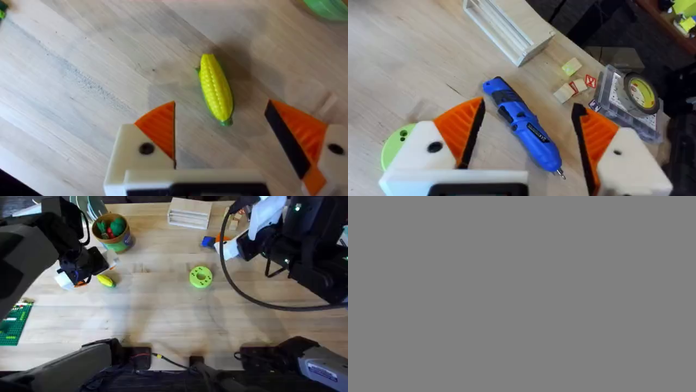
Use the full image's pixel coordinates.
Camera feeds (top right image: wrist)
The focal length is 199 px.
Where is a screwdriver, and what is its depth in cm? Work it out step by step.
Position in the image: (522, 125)
Endpoints: (491, 79), (564, 178)
Span in pixels = √((564 - 491)² + (178 - 79)²) = 123 px
True span ≈ 23.0 cm
Depth = focal length × true span / span in pixels = 199 × 23.0 / 123 = 37.2 cm
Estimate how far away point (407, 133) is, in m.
0.295
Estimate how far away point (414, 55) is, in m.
0.364
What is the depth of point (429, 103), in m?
0.342
